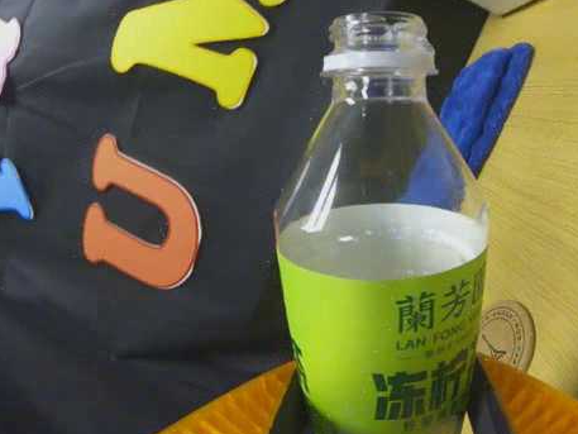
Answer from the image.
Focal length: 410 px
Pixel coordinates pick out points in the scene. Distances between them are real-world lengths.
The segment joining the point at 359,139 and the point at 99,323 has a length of 915 mm.
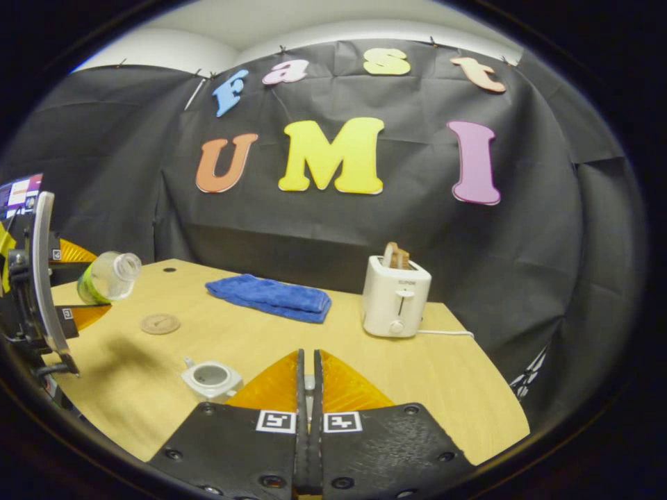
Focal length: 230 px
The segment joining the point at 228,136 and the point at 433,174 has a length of 843 mm.
